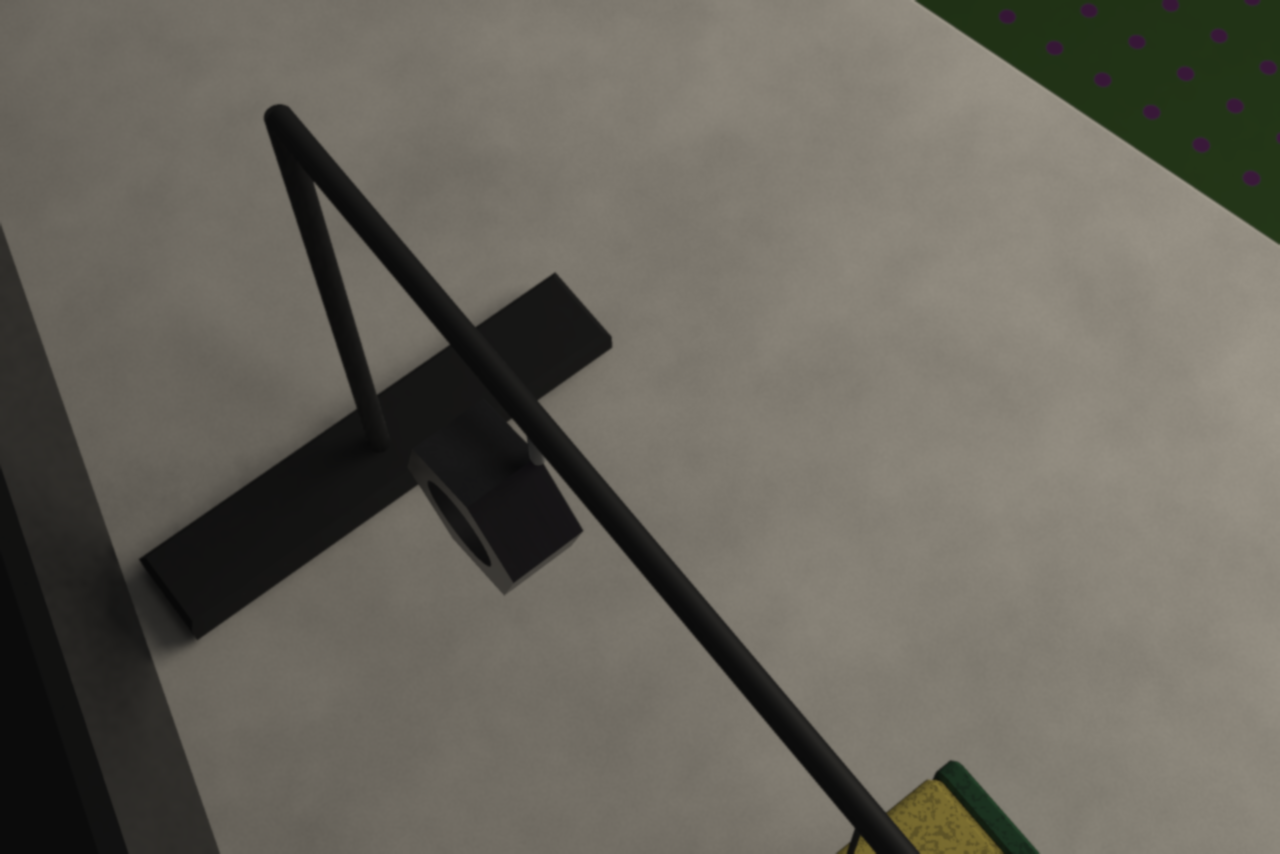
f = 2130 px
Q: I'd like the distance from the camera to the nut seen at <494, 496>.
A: 19 inches
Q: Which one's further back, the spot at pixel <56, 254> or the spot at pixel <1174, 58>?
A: the spot at pixel <1174, 58>
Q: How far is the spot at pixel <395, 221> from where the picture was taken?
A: 28 inches
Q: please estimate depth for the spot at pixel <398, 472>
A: 26 inches
